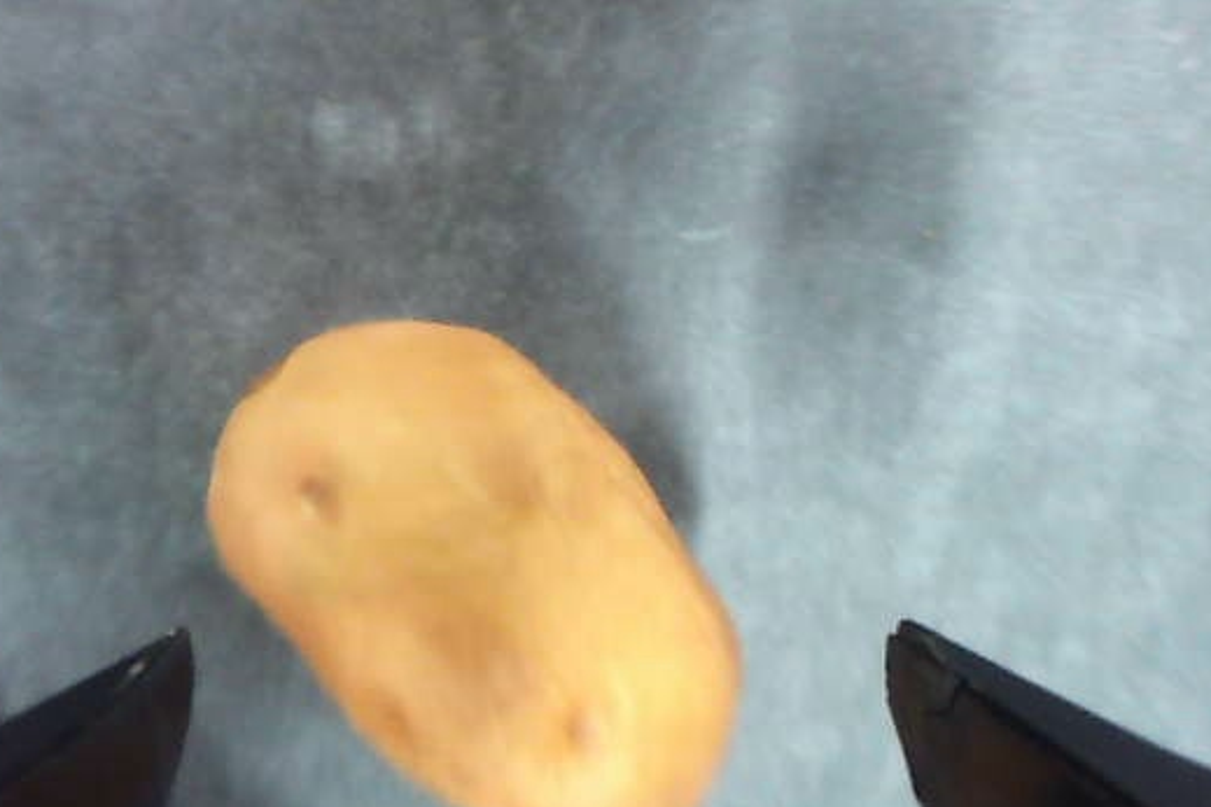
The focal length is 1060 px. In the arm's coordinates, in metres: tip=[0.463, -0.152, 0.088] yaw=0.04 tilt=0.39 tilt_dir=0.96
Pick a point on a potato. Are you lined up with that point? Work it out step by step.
Potato: at (474, 567)
Going straight down, the gripper lands at: (515, 634)
Offset right in the picture ≈ -0.005 m
Offset up in the picture ≈ 0.010 m
Picture right, in the arm's axes = (cos(yaw), sin(yaw)) = (cos(0.04), sin(0.04)) = (0.999, 0.040)
Picture up, in the arm's axes = (-sin(yaw), cos(yaw)) = (-0.040, 0.999)
Move = offset right · picture right + offset up · picture up = -0.005 · (0.999, 0.040) + 0.010 · (-0.040, 0.999) = (-0.005, 0.010) m
New position = tip + move = (0.463, -0.152) + (-0.005, 0.010) = (0.458, -0.142) m
Length of the move = √((-0.005)² + 0.010²) = 0.011 m
Lined up (within 0.02 m)? 0.011 < 0.02, so yes
